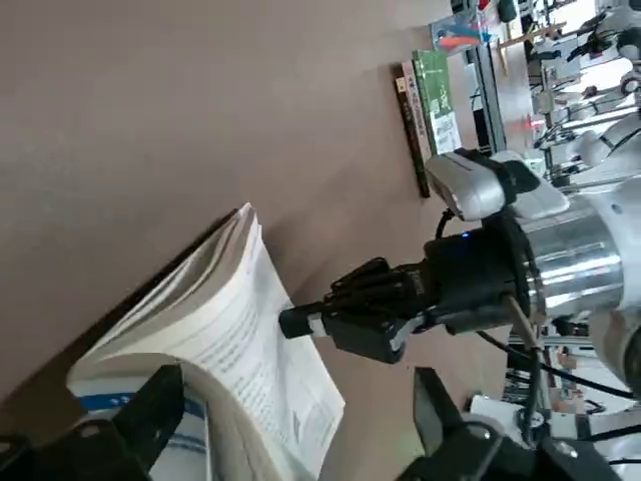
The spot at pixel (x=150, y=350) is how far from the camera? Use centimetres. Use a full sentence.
Looking through the camera, the spot at pixel (x=150, y=350) is about 19.8 cm away.

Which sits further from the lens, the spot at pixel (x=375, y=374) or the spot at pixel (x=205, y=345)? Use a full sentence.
Of the spot at pixel (x=205, y=345) and the spot at pixel (x=375, y=374), the more distant from the viewpoint is the spot at pixel (x=375, y=374).

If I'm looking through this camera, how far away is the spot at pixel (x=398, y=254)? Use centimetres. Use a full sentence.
The distance from the camera to the spot at pixel (x=398, y=254) is 56.7 cm.

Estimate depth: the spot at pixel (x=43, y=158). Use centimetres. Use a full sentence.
From where the picture was taken, the spot at pixel (x=43, y=158) is about 19.5 cm away.

